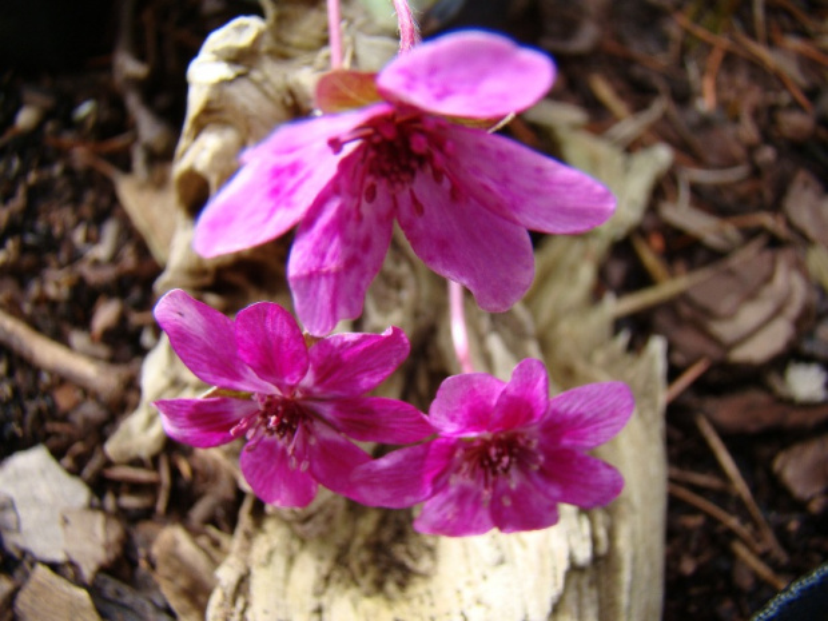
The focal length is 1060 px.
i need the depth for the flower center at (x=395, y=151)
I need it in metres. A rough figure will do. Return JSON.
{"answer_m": 0.08}
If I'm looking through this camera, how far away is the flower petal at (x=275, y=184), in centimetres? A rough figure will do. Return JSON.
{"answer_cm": 8}
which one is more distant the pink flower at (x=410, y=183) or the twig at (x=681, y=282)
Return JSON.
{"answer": "twig"}
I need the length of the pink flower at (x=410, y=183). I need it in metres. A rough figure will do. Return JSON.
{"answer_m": 0.03}
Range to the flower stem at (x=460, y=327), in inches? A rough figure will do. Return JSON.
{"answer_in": 4}
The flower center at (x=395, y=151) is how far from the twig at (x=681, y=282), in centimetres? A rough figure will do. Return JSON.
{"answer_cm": 5}
